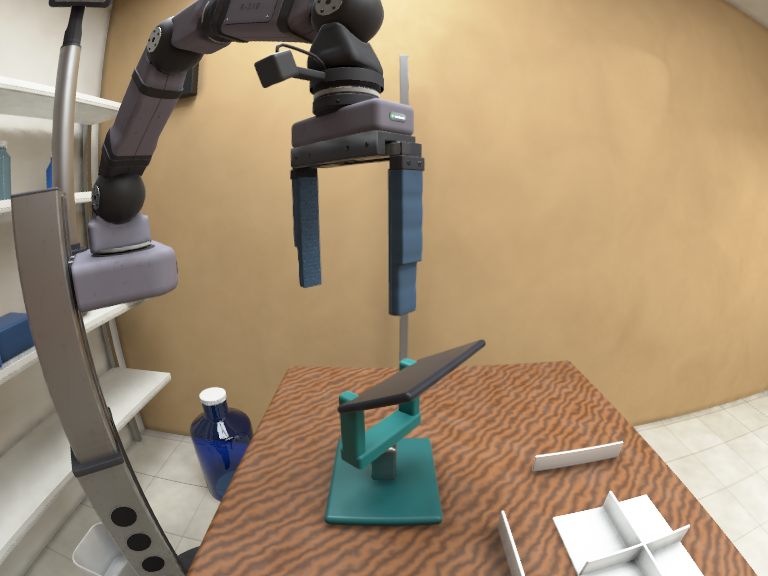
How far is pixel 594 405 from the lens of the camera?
63.7 cm

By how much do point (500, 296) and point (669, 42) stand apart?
1.580 m

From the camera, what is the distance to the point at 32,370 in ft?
3.125

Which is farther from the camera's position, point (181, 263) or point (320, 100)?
point (181, 263)

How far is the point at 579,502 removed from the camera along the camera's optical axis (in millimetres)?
405

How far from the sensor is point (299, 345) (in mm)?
1543

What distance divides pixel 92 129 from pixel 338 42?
67.73 inches

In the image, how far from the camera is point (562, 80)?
1.248 metres

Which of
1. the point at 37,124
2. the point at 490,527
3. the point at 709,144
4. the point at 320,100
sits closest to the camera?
the point at 320,100

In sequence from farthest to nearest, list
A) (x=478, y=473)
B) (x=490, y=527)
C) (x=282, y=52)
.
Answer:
(x=478, y=473), (x=490, y=527), (x=282, y=52)

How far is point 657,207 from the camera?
1.372 m

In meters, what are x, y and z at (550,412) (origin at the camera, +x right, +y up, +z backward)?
(0.317, -0.237, -0.632)

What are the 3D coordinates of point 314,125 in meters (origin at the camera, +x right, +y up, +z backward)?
(-0.065, 0.151, -0.319)

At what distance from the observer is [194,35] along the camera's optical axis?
34.8 centimetres

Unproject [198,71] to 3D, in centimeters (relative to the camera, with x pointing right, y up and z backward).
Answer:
(-77.9, 91.0, -124.3)

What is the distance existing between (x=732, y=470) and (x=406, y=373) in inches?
80.98

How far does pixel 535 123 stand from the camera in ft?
4.270

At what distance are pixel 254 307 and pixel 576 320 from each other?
55.52 inches

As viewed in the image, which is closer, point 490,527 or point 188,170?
point 490,527

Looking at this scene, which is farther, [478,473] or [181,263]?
[181,263]

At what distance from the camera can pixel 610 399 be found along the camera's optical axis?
162.2 centimetres

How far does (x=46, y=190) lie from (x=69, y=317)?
20.6 centimetres

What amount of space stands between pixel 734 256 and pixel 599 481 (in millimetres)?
1970
